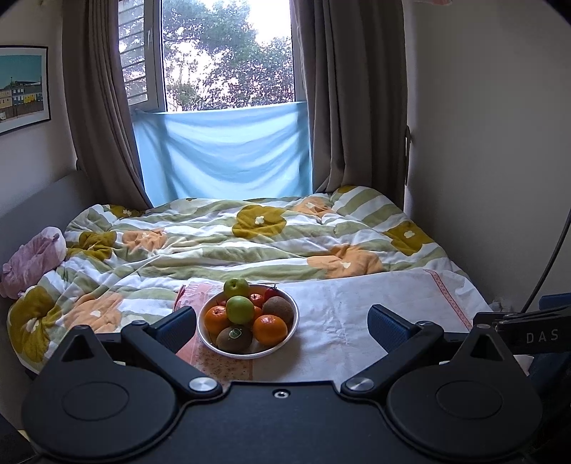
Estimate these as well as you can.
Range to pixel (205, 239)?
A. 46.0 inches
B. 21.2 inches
A
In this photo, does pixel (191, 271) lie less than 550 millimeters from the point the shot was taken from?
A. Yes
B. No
B
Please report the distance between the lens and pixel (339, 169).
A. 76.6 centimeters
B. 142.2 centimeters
B
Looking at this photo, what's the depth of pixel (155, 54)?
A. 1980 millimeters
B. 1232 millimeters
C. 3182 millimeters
B
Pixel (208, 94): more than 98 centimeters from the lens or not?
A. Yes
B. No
A
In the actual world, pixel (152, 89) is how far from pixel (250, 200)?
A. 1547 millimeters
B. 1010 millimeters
B
